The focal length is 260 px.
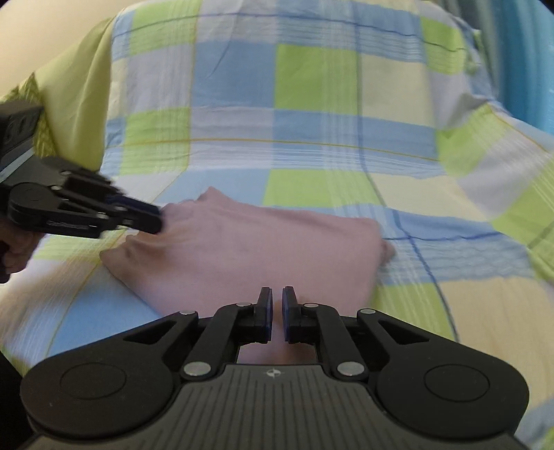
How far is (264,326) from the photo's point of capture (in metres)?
0.091

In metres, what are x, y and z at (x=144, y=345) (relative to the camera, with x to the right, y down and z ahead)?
(-0.038, 0.031, 0.062)

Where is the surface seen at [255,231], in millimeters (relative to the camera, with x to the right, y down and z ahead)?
(-21, -6, 249)

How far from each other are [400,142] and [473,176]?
0.171 metres

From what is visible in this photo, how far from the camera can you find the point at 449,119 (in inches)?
16.92

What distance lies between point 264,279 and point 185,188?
0.280 metres

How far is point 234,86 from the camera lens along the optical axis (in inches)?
18.03

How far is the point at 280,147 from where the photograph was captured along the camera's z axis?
0.498m

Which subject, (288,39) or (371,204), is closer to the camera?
(371,204)

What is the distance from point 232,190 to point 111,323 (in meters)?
0.266

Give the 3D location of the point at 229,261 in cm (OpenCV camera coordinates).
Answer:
(-4.1, 2.1, 21.6)

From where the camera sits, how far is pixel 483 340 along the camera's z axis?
15.0cm

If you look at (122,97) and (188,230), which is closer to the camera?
(188,230)

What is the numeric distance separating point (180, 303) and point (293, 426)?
0.538 ft

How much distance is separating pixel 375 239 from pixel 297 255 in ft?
0.271

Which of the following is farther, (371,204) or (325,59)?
(325,59)

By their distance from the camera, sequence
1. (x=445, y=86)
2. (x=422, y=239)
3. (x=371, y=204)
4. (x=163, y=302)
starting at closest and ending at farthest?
(x=163, y=302)
(x=422, y=239)
(x=371, y=204)
(x=445, y=86)

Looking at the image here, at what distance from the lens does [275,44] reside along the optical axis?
425 mm

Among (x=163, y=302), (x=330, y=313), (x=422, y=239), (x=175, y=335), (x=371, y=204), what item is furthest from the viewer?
(x=371, y=204)

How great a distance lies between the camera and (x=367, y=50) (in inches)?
16.50

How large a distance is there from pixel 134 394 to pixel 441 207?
0.411 m

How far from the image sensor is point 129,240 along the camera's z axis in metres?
0.261

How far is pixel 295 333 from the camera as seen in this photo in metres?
0.094
